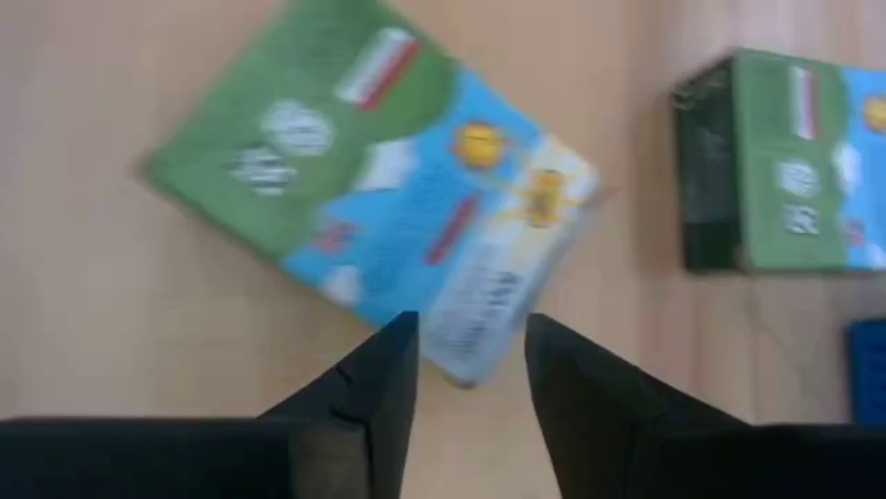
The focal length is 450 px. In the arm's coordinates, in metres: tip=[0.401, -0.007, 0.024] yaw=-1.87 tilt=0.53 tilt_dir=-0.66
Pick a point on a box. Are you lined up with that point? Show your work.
Box: at (780, 115)
Spot straight below the gripper: (472, 326)
Error right in the image ≈ 0.106 m
Error up in the image ≈ 0.068 m
Image right, in the arm's axes = (cos(yaw), sin(yaw)) = (cos(-1.87), sin(-1.87)) = (-0.295, -0.956)
Image up, in the arm's axes = (-sin(yaw), cos(yaw)) = (0.956, -0.295)
Move = error right × image right + error up × image up = 0.106 × (-0.295, -0.956) + 0.068 × (0.956, -0.295) = (0.034, -0.121) m
Goal = tip + move = (0.401, -0.007) + (0.034, -0.121) = (0.435, -0.128) m
Distance to move = √(0.034² + (-0.121)²) = 0.126 m
Lined up (within 0.02 m)? 0.126 ≥ 0.02, so no
